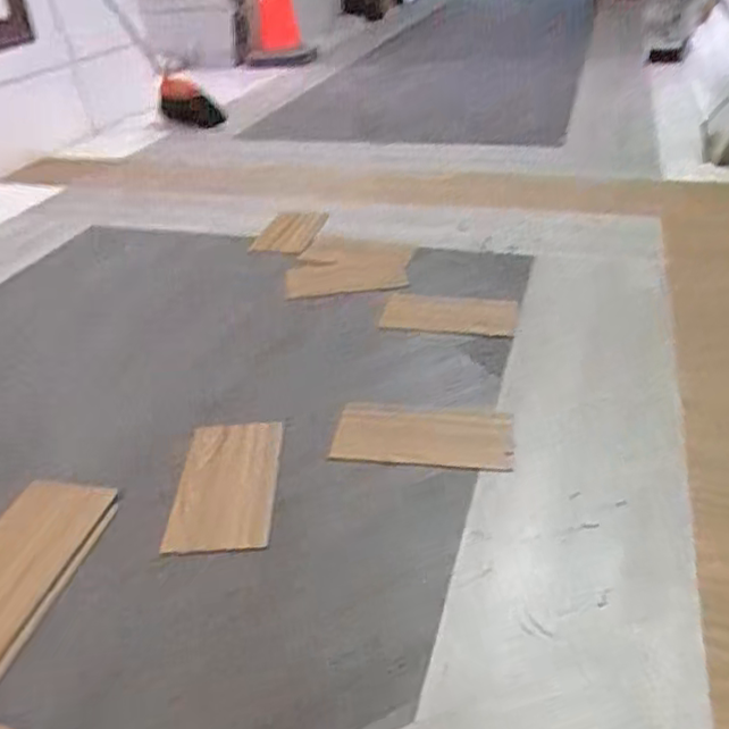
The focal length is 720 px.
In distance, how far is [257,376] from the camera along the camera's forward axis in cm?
143.2

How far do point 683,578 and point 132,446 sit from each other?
866mm

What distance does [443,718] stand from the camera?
77.5 centimetres

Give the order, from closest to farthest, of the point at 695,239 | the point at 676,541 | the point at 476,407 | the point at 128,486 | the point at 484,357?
1. the point at 676,541
2. the point at 128,486
3. the point at 476,407
4. the point at 484,357
5. the point at 695,239

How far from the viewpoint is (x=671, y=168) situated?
7.211ft

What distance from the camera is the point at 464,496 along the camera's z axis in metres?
1.037

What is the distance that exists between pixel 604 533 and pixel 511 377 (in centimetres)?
35.2

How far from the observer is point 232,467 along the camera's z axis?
114.3 cm

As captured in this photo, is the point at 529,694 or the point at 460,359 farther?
the point at 460,359

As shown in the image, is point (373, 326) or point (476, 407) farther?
point (373, 326)

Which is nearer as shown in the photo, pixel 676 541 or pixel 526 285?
pixel 676 541

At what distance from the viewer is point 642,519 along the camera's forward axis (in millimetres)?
1003

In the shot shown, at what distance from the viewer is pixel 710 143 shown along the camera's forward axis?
2264 millimetres

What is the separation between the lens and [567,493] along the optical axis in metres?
1.044

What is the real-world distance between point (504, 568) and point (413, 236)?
1141 millimetres

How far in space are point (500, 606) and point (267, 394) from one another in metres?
0.686

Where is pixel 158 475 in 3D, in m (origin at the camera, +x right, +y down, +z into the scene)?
(-0.321, 0.173, 1.119)

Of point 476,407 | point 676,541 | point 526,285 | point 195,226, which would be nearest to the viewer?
point 676,541

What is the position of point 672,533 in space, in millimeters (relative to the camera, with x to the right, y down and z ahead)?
(421, 230, 981)

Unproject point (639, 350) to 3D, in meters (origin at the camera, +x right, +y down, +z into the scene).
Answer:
(0.480, -0.025, 1.252)

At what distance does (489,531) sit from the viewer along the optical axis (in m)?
0.958

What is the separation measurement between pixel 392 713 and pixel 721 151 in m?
2.086

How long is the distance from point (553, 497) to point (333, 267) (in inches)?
38.74
